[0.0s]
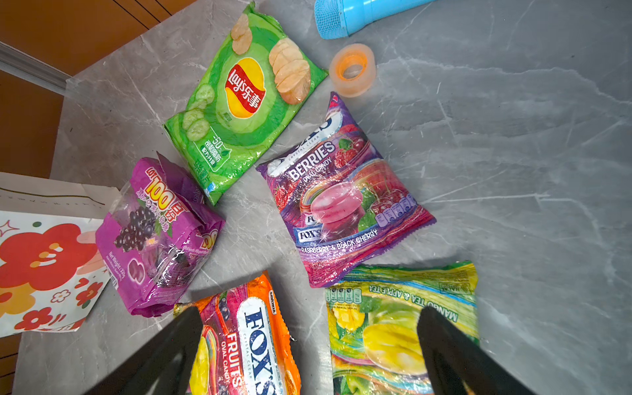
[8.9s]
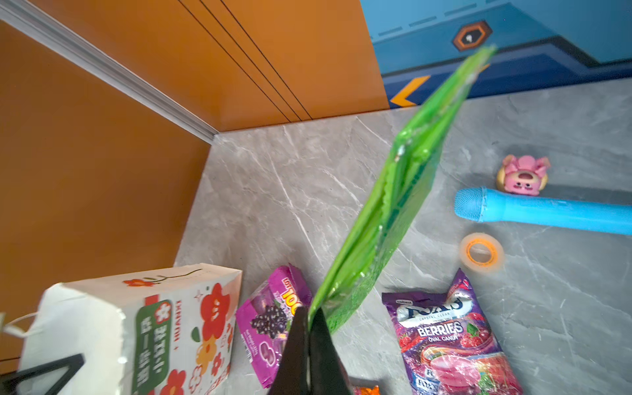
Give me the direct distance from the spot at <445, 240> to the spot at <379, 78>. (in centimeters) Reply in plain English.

Best guess: 29.6 cm.

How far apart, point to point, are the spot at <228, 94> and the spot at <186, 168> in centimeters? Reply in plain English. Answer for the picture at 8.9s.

~30.7 cm

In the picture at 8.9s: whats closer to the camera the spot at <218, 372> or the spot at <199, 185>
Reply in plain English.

The spot at <218, 372> is closer to the camera.

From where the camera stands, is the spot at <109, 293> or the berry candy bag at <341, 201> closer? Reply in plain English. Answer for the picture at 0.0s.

Should be the berry candy bag at <341, 201>.

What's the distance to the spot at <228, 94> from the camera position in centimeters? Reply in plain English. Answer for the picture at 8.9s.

Approximately 58.2 cm.

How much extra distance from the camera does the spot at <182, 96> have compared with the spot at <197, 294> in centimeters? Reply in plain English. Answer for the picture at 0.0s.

About 8.6 cm.

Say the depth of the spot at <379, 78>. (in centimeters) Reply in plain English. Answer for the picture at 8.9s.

Somewhere near 42.3 cm.

